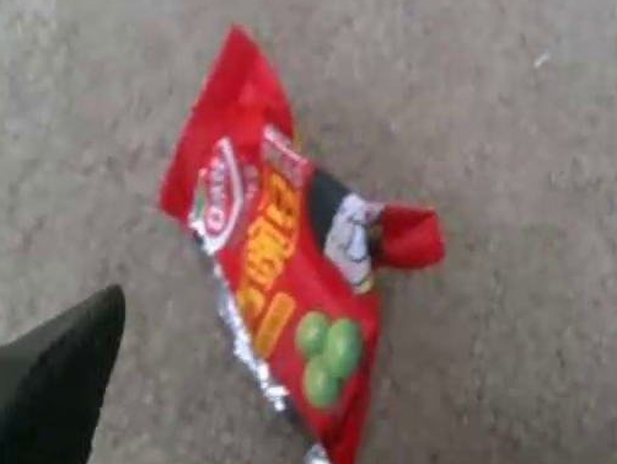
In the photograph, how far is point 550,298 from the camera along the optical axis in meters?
0.147

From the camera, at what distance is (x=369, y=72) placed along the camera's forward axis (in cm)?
17.1

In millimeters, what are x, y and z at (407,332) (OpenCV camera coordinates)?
(25, 19, 148)

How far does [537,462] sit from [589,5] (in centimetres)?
9.8

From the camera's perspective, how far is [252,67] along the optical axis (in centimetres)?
15.3

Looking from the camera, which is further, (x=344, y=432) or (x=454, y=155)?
(x=454, y=155)

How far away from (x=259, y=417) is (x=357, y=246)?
4.2cm

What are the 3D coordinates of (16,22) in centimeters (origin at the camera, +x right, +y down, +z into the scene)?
(-8.7, -4.7, 18.7)

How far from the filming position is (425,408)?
143mm

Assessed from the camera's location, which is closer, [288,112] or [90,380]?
[90,380]

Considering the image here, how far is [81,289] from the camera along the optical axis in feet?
0.525

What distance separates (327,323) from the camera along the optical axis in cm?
13.5

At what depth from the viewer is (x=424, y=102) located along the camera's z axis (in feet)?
0.545

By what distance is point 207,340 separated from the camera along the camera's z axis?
0.503 ft

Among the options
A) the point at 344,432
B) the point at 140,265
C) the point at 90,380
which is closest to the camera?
the point at 90,380

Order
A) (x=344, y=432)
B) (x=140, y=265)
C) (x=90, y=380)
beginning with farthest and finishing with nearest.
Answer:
1. (x=140, y=265)
2. (x=344, y=432)
3. (x=90, y=380)

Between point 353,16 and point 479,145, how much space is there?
0.047 meters

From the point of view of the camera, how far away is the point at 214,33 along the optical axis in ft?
0.588

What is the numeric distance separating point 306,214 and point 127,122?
65 mm

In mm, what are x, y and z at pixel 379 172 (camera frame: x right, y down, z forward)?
(19, -12, 161)

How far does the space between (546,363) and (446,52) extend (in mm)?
70

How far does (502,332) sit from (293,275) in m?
0.053

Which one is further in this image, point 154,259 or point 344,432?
point 154,259
